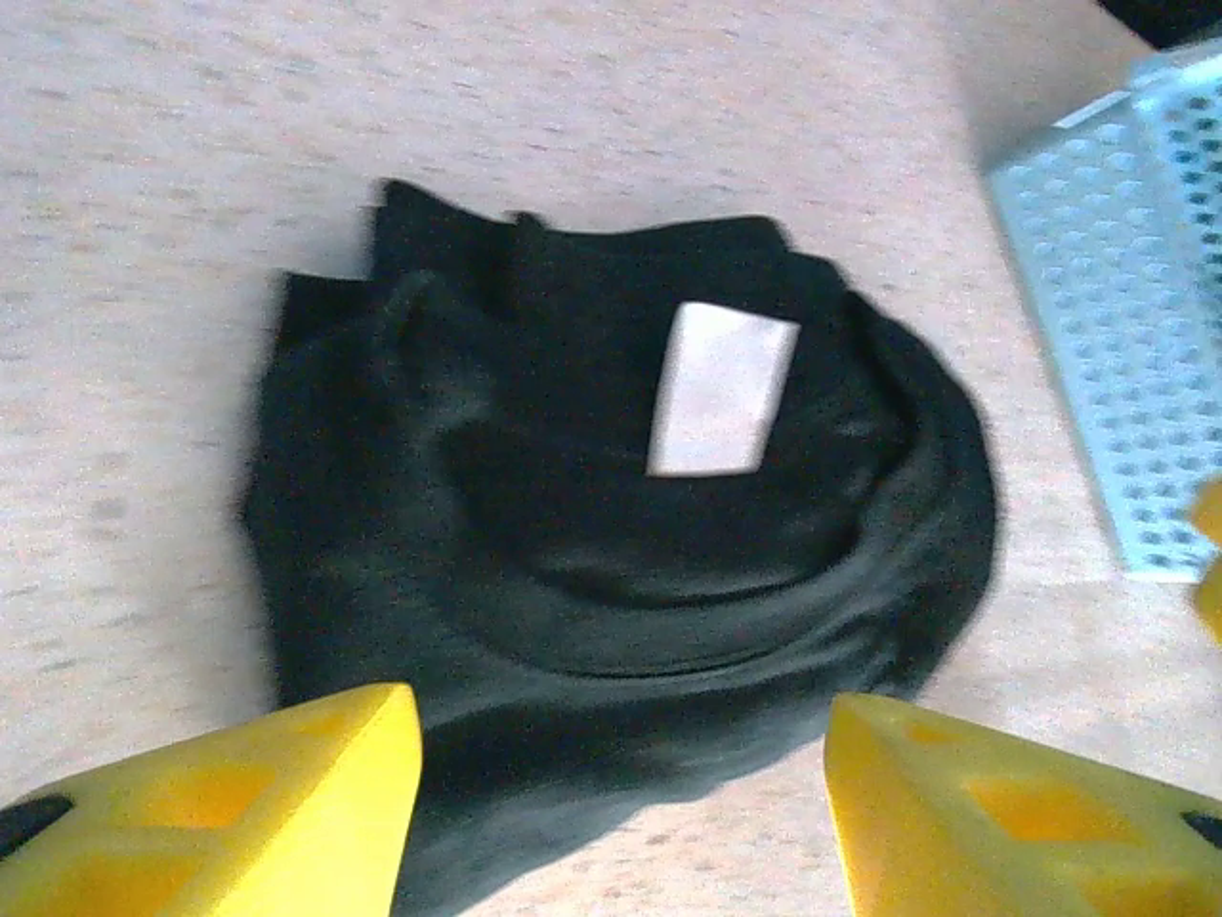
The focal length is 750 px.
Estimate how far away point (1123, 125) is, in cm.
36.3
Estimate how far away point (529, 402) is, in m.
0.18
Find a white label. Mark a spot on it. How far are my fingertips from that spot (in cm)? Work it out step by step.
Where the fingertips would meet: at (620, 730), depth ≈ 9.3 cm
White label: at (722, 388), depth ≈ 20.3 cm
Forward = object depth - fingertip depth = 20.3 - 9.3 = 11.0 cm
Right of the fingertips ≈ 2.9 cm
Down from the fingertips ≈ -5.3 cm
Straight-line distance = √(forward² + right² + down²) = √(11.0² + 2.9² + (-5.3)²) = 12.5 cm
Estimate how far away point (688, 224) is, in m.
0.25
